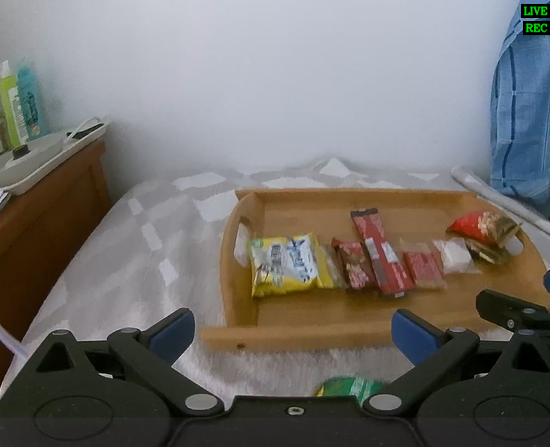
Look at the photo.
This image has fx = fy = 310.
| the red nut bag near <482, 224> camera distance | 32.0 centimeters |
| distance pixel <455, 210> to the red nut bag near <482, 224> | 10.2 centimeters |
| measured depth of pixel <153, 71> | 52.8 centimeters |
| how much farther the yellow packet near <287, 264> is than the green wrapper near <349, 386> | 9.8 centimeters |
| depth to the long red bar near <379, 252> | 31.4 centimeters |
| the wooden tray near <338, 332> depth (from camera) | 22.7 centimeters |
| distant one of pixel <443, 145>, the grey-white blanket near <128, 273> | Pixel <443, 145> |
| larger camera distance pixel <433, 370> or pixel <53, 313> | Pixel <53, 313> |
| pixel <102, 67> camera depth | 51.2 centimeters |
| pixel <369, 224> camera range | 35.9 centimeters |
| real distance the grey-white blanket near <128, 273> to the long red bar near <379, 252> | 28.4 centimeters |
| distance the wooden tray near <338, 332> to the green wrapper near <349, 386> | 4.5 centimeters |
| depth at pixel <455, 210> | 41.8 centimeters |
